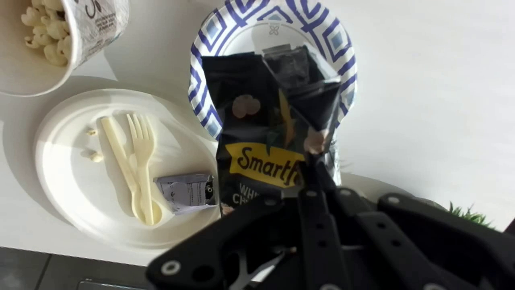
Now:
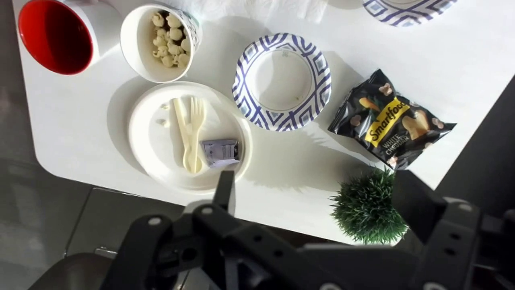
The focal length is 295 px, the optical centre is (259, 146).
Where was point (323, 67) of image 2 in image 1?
[343, 45]
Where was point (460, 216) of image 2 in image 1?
on the gripper
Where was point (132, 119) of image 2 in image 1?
[39, 151]
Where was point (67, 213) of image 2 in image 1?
hidden
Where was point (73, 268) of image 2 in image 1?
out of view
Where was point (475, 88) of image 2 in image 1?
out of view
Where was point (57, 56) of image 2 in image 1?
out of view
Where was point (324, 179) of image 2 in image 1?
hidden
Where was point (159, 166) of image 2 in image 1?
[98, 217]
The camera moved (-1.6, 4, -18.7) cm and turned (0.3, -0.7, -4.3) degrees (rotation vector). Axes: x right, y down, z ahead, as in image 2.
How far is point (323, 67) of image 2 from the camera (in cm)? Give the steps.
Match in image 1: (343, 45)
Lens distortion: small
Corrected for the turn = (343, 45) rotated by (-0.3, 0.7, 4.3) degrees = (354, 53)
Shift in x = 354 - 323 = 31 px
Pixels from centre = 354 - 259 = 95 px
Depth = (focal length × move right - pixels from centre × move ahead) / shift = (295 × (-1.6) - 95 × (-18.7)) / 31 = (-472 - (-1776.5)) / 31 = 1304.5 / 31 = 42.1 cm
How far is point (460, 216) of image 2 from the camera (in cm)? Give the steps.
Match in image 1: it moves with the camera, so can't triangulate
Depth ≈ 11.1 cm
